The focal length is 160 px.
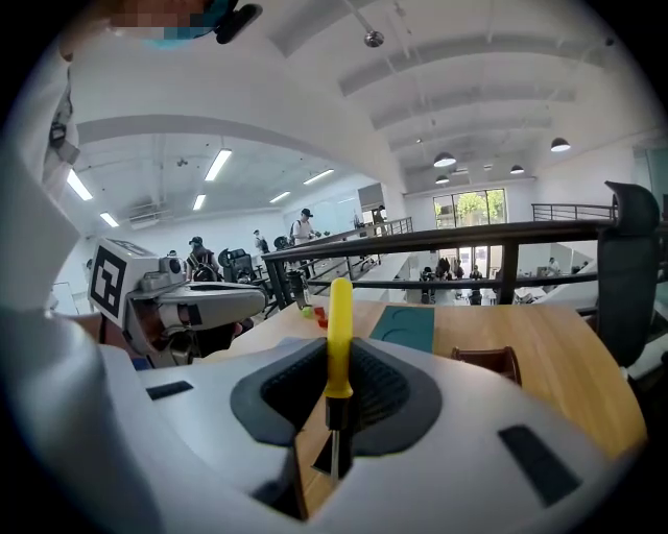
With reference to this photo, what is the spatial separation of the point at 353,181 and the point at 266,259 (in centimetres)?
468.4

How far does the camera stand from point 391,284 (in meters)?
0.758

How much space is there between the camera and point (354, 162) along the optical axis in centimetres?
253.9

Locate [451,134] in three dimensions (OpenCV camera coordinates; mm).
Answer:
(3272, -3674, 3235)

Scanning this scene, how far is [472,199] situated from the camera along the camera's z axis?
4.411 m

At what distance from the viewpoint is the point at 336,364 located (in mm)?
99

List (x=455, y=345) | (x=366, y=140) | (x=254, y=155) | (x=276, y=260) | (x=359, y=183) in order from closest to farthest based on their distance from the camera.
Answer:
(x=455, y=345)
(x=276, y=260)
(x=366, y=140)
(x=254, y=155)
(x=359, y=183)

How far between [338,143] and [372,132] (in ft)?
6.536

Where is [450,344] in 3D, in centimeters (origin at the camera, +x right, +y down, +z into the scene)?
(30.1, 23.0, 34.2)

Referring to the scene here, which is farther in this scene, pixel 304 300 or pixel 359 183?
pixel 359 183

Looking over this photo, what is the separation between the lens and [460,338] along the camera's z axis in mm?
346

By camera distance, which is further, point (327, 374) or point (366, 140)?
point (366, 140)

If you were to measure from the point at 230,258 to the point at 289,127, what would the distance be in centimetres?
148.5

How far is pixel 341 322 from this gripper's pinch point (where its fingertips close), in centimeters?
1.2

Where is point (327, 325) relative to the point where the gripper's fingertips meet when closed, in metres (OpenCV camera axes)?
(-0.038, 0.196, 0.457)

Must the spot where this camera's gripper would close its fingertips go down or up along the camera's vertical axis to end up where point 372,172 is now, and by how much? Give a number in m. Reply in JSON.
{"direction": "up", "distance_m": 2.008}

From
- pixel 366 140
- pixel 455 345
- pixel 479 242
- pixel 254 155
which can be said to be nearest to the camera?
pixel 455 345

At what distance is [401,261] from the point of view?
4.082m

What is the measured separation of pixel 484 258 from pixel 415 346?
735.3cm

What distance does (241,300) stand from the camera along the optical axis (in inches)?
5.42

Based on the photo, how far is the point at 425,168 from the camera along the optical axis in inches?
204.63

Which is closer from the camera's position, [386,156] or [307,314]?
[307,314]

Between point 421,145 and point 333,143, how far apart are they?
12.721 feet

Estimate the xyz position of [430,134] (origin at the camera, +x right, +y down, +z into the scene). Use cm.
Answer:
(269.5, -371.7, 349.5)

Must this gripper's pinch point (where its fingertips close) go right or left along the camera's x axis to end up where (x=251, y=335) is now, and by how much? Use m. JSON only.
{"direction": "left", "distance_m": 0.370}

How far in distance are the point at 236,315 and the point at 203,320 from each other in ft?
0.108

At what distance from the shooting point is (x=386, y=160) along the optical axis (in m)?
4.150
